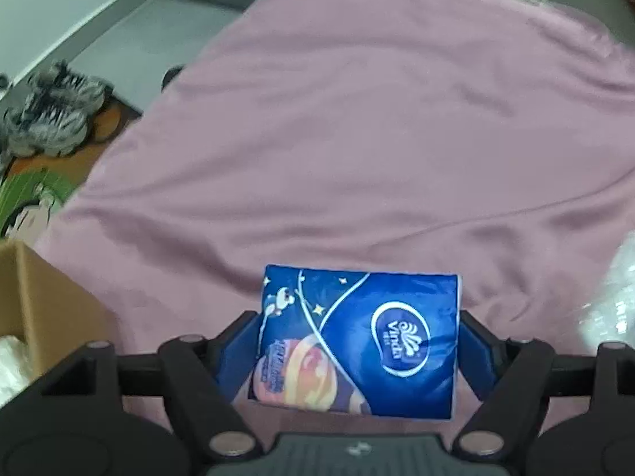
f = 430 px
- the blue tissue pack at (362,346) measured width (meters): 0.06
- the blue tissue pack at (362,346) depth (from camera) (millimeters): 124
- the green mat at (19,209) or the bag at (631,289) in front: bag
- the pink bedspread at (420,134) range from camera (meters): 0.30
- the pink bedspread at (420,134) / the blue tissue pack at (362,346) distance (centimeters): 21
